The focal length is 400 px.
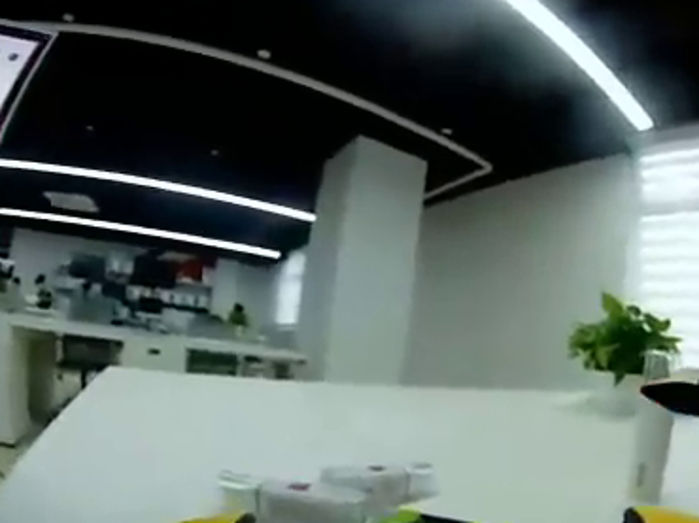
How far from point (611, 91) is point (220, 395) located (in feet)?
8.12

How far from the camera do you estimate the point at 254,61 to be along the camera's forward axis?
8.085 ft

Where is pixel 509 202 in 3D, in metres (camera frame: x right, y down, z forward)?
(1.419, -0.569, 3.423)

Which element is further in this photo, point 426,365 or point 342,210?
point 426,365

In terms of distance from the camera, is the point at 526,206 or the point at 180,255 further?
the point at 180,255

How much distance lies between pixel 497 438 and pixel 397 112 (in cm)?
270.8

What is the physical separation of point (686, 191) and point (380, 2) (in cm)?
232.0

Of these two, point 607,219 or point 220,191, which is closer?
point 607,219

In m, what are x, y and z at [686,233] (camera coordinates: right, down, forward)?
(2.141, -0.298, 1.928)

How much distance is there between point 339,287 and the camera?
298.9 cm

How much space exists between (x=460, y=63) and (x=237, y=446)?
8.907ft

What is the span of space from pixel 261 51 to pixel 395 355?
8.173ft

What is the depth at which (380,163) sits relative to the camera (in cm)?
328.8

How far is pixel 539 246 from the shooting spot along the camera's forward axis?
300.3 cm

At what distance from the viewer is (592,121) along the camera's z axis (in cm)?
261.3

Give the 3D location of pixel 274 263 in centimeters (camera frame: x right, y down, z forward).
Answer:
(-107.6, 0.6, 571.7)

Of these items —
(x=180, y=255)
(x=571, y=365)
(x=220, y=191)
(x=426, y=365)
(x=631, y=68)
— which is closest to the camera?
(x=631, y=68)

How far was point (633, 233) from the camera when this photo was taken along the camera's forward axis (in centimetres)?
228.4

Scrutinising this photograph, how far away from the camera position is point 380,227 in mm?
3203

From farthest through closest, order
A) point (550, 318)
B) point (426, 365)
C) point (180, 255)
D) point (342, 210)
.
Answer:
1. point (180, 255)
2. point (426, 365)
3. point (342, 210)
4. point (550, 318)

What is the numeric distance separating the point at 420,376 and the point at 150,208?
4258 millimetres

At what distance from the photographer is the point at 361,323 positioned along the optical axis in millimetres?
3028

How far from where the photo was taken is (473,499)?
325mm
